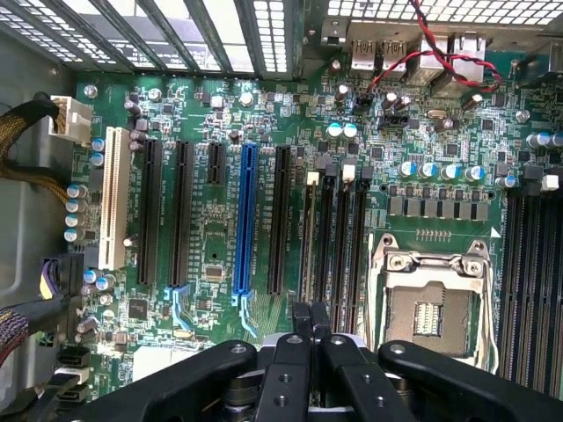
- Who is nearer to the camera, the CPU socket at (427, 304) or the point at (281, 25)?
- The point at (281, 25).
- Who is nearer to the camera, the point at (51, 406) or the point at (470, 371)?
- The point at (470, 371).
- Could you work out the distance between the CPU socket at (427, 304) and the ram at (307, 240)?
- 8.4 cm.
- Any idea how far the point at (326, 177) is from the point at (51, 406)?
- 21.3 cm.
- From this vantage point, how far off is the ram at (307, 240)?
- 21.3 cm.
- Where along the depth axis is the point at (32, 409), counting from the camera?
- 20.3 cm.
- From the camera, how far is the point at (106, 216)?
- 20.4 cm.
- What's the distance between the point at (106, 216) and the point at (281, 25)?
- 14.4 cm.
